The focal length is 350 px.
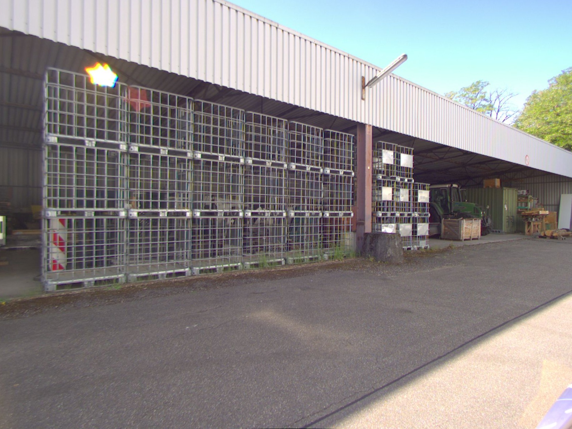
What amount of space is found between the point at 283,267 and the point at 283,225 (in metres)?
0.99

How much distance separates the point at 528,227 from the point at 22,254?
24.9 metres

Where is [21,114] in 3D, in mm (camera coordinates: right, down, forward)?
(-9861, -3595, 13460)

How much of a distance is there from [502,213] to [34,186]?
26.1m

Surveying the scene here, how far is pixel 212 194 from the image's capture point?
8.97 meters

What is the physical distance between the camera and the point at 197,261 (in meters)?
7.91

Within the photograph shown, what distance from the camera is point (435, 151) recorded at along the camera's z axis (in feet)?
75.0

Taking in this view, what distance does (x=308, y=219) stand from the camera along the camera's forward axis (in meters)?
10.8

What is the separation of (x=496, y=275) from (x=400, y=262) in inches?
90.0

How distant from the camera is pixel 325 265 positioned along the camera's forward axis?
28.8 feet

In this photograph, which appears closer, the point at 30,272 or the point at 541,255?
the point at 30,272

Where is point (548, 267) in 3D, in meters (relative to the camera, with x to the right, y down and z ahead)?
(6.78, 1.31, 9.01)

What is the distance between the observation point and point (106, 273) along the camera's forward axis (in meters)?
6.54

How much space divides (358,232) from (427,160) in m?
17.6

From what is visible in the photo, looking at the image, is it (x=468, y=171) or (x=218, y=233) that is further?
(x=468, y=171)

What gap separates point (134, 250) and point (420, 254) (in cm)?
830

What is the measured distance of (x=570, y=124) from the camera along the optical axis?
114 feet

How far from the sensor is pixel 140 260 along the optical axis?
785 centimetres

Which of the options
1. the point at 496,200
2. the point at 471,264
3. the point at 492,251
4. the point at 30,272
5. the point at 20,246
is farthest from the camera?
the point at 496,200

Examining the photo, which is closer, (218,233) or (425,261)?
(218,233)

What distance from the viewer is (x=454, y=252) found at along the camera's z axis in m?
12.0

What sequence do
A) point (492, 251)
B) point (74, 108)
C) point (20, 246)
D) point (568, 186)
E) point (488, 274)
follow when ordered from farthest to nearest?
point (568, 186) > point (492, 251) > point (20, 246) > point (488, 274) > point (74, 108)

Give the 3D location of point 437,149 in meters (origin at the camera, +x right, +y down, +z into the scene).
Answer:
(9.78, -3.99, 22.53)
